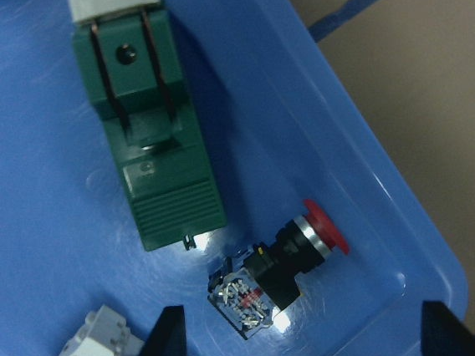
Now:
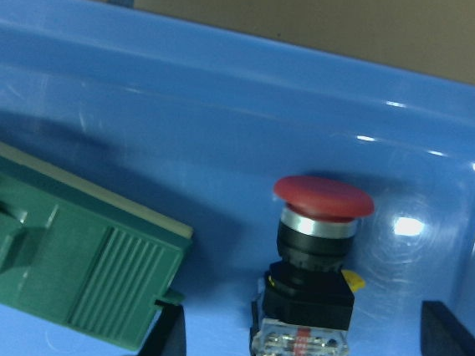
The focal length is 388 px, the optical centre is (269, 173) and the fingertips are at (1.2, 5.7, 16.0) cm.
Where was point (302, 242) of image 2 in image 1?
[300, 240]
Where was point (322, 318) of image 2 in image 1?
[274, 293]
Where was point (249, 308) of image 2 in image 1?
[223, 259]
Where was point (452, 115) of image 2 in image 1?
[418, 237]
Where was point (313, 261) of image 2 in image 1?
[295, 256]
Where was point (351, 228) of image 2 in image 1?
[327, 254]
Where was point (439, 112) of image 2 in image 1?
[412, 228]
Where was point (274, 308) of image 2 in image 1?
[253, 266]
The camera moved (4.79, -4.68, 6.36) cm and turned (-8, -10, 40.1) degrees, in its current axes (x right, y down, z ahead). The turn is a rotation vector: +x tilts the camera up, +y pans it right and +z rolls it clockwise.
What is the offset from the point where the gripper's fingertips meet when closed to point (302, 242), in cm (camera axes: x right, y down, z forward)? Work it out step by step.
In image 1: (300, 240)
Lens distortion: small
With the camera's turn undone = (300, 240) rotated by (8, 10, -40.1) degrees = (383, 131)
Shift in y = 131 - 242 = -111 px
Pixels from centre = 131 - 173 = -42 px
Depth = (focal length * move down - pixels from centre * move ahead) / shift = (388 * (-4.68) - (-42) * 6.36) / (-111) = (-1815.84 - (-267.12)) / (-111) = -1548.72 / (-111) = 14.0 cm
Right of the camera = (x - centre x) * depth / focal length = (302 - 269) * 14.0 / 388 = 1.2 cm
Down from the camera = (y - centre y) * depth / focal length = (242 - 173) * 14.0 / 388 = 2.5 cm
Offset = (right, down, depth) - fingertips = (1.2, 2.5, 14.0) - (1.2, 5.7, 16.0) = (0.0, -3.2, -2.0) cm
Would closing now pinch that exact spot? no
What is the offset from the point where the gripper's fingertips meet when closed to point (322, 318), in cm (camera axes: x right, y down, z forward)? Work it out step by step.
In image 1: (274, 293)
Lens distortion: small
With the camera's turn undone = (274, 293) rotated by (8, 10, -40.1) degrees = (395, 189)
Shift in y = 189 - 318 = -129 px
Pixels from centre = 189 - 173 = 16 px
Depth = (focal length * move down - pixels from centre * move ahead) / shift = (388 * (-4.68) - 16 * 6.36) / (-129) = (-1815.84 - 101.76) / (-129) = -1917.6 / (-129) = 14.9 cm
Right of the camera = (x - centre x) * depth / focal length = (322 - 269) * 14.9 / 388 = 2.0 cm
Down from the camera = (y - centre y) * depth / focal length = (318 - 173) * 14.9 / 388 = 5.6 cm
Offset = (right, down, depth) - fingertips = (2.0, 5.6, 14.9) - (1.2, 5.7, 16.0) = (0.8, -0.1, -1.1) cm
Would closing now pinch that exact spot? yes
